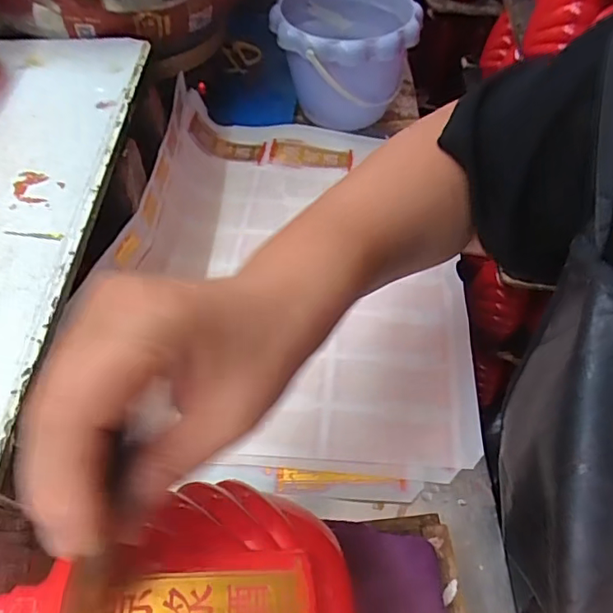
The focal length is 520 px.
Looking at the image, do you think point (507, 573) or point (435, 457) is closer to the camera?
point (507, 573)

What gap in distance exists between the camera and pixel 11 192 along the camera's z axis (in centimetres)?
37.6

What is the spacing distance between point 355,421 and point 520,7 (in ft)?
2.402

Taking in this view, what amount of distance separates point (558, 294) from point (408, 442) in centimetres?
17.7

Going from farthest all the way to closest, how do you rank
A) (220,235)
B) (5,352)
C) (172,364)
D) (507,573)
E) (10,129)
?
(220,235), (10,129), (507,573), (5,352), (172,364)

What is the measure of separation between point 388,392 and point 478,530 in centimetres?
12.1

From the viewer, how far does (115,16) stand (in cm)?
49.2

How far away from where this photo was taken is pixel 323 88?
0.591 meters

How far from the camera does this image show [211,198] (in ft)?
1.926

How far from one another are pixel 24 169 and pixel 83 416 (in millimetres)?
299

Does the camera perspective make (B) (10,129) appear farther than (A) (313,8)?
No

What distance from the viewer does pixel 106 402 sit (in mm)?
158

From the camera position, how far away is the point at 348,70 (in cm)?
57.0

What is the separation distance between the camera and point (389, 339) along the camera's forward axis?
44.9 centimetres

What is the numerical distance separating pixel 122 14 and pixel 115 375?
0.444 meters

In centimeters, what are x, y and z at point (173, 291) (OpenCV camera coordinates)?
(-4.4, -0.4, 17.9)

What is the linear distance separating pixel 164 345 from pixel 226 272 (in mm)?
345

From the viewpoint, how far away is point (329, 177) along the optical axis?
58.7 centimetres

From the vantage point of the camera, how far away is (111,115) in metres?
0.428

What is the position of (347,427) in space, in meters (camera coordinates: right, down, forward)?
(0.032, 0.094, 0.398)

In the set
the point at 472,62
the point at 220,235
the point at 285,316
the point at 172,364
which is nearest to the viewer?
the point at 172,364

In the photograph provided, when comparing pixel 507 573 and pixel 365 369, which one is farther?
pixel 365 369

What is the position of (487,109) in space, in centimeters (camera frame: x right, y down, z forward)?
(10.7, -11.4, 31.4)
